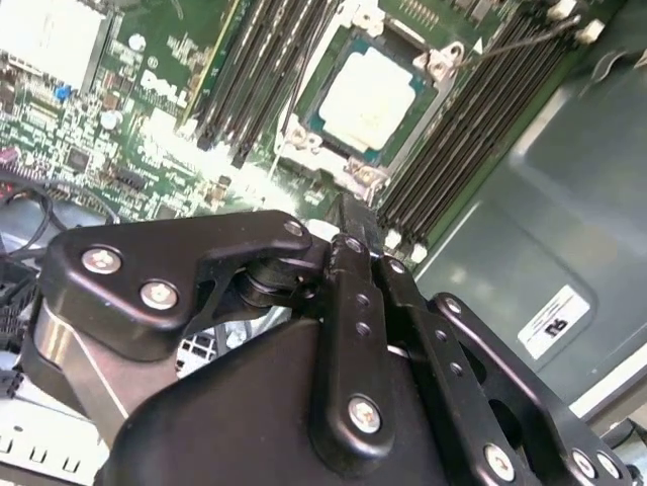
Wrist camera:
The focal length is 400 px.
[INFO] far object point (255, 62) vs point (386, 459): Point (255, 62).
